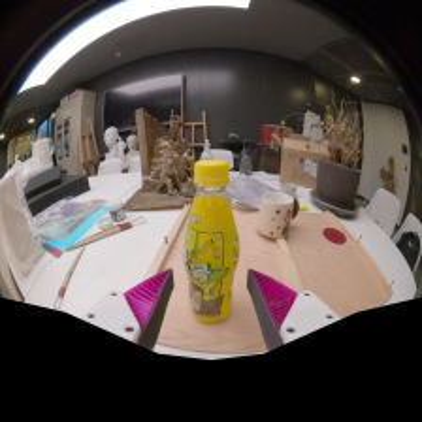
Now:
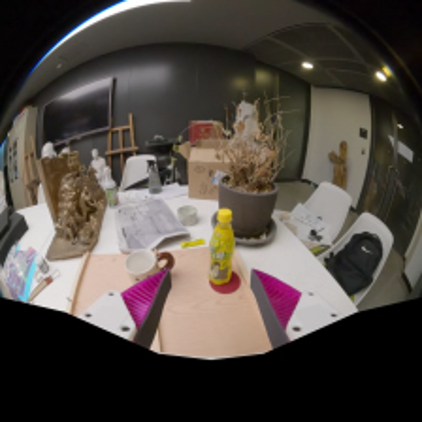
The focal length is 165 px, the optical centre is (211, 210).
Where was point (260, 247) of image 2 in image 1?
[350, 219]
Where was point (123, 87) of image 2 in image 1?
[194, 86]
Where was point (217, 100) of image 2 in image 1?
[284, 108]
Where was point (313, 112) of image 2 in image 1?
[365, 127]
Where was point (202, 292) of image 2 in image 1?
[321, 241]
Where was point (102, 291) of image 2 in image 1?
hidden
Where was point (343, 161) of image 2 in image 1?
[392, 176]
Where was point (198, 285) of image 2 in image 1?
[316, 236]
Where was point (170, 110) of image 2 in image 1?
[242, 112]
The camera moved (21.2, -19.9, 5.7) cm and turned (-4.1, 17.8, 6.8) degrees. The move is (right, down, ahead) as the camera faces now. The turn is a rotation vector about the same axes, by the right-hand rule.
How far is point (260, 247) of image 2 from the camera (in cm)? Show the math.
In image 1: (350, 219)
Lens distortion: too large to triangulate
Depth by eye ≈ 59.1 cm
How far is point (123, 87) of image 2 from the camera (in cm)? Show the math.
In image 1: (194, 86)
Lens distortion: too large to triangulate
Depth by eye ≈ 162.4 cm
